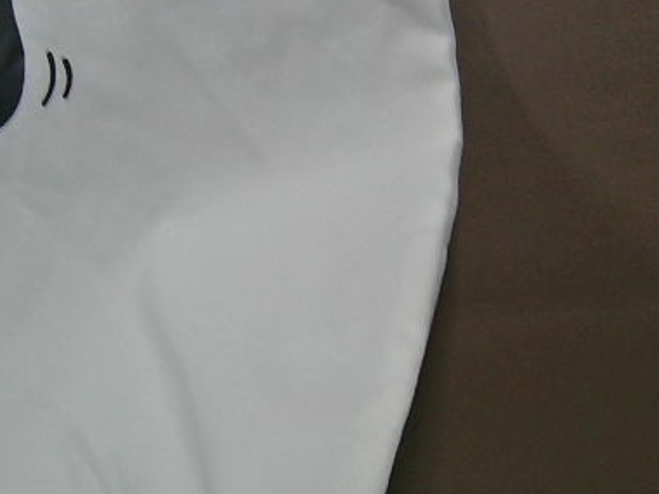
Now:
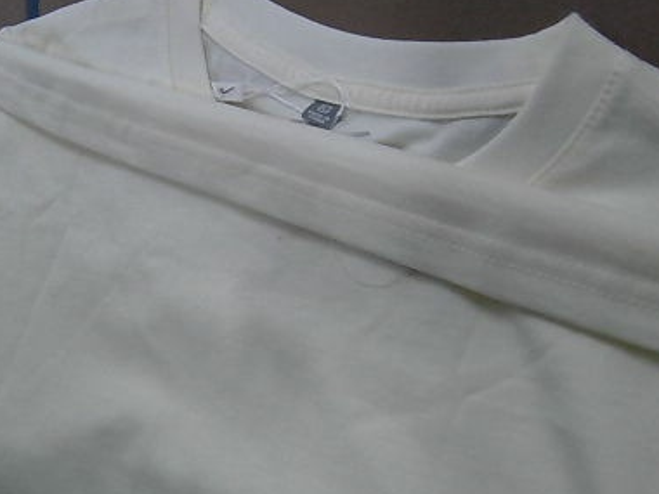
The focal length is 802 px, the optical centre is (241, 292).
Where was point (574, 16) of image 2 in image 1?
out of view
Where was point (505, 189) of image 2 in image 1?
out of view
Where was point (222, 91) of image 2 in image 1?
out of view
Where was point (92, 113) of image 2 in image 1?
out of view
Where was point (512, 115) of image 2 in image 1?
out of view
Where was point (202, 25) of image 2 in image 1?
out of view
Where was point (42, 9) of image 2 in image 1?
out of view
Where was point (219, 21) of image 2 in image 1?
out of view
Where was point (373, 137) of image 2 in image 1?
out of view
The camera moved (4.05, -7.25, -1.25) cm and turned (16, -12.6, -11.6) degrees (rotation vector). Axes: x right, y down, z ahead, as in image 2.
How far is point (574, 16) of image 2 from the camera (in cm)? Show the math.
Same point in image 1: out of view, so can't triangulate
Depth ≈ 27.5 cm
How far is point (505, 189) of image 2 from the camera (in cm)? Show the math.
Same point in image 1: out of view, so can't triangulate
Depth ≈ 28.4 cm
